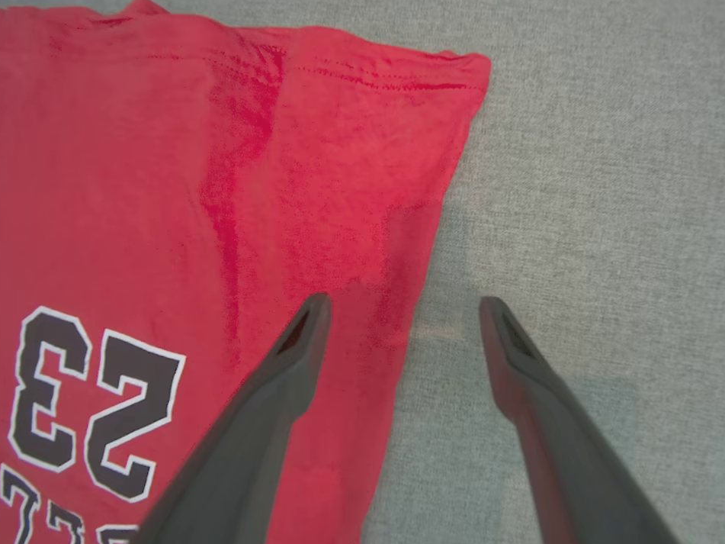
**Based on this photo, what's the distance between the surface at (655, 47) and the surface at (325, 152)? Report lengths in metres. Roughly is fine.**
About 0.15 metres.

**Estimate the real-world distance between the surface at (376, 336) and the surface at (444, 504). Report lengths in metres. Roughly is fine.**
About 0.08 metres.

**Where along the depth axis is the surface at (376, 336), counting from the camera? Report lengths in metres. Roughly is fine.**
About 0.16 metres.

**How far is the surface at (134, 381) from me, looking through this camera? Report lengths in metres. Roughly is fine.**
About 0.18 metres.

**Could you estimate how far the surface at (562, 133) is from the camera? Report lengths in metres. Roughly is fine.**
About 0.15 metres.

